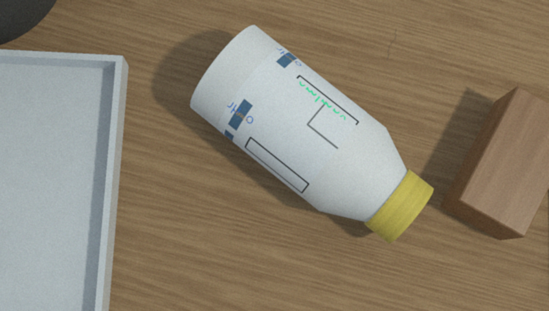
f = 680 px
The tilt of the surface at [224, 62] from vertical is 83°.
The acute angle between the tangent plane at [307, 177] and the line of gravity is 42°.
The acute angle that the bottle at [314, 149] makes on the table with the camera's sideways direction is 39°.
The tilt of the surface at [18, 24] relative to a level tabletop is 88°.
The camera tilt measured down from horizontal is 80°.
